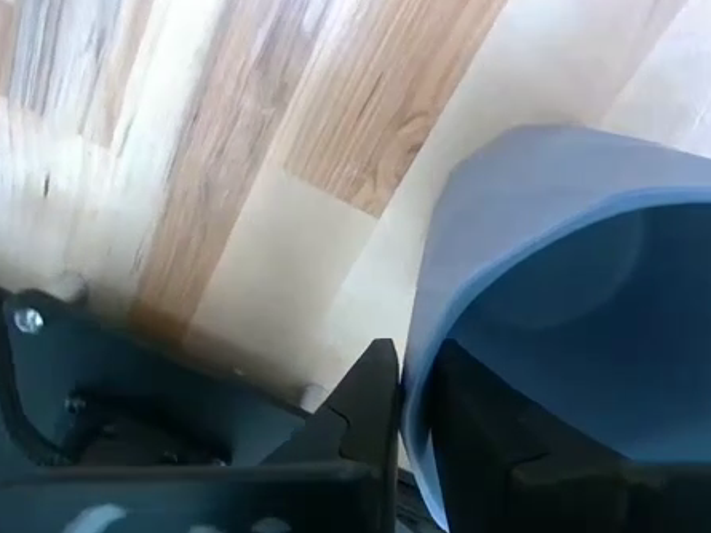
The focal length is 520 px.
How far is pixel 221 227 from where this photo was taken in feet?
0.62

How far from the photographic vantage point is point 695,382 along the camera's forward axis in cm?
13.1

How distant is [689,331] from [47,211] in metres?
0.22

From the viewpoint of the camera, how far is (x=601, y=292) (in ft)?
0.55

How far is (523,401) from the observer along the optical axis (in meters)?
0.07

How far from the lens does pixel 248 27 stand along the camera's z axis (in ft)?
0.53

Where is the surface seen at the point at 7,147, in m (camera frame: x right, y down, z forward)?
(-0.124, -0.042, 0.184)

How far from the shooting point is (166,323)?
0.21 m

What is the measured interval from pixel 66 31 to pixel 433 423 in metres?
0.17

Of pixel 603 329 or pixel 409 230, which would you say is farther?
pixel 409 230

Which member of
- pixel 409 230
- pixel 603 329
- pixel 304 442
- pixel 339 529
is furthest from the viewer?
pixel 409 230

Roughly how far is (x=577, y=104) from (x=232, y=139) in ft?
0.37

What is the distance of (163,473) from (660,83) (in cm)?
18.0

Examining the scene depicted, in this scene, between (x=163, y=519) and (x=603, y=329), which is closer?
(x=163, y=519)

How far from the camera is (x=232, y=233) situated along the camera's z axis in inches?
7.54

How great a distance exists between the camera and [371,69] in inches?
6.49

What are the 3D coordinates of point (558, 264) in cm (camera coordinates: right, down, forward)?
(6.5, -0.1, 16.6)

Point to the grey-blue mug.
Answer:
(644,302)
